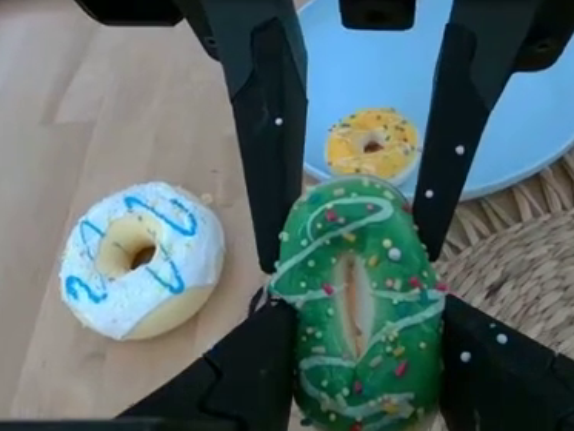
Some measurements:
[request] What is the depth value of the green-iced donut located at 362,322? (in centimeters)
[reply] 9.0 cm
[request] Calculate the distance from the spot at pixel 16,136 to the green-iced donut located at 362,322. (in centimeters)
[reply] 34.2 cm
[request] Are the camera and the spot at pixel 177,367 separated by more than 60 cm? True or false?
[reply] false
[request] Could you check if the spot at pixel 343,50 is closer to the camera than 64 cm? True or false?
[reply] true
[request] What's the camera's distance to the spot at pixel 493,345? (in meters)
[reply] 0.076 m
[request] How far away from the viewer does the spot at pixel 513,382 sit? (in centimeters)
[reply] 6.6 cm
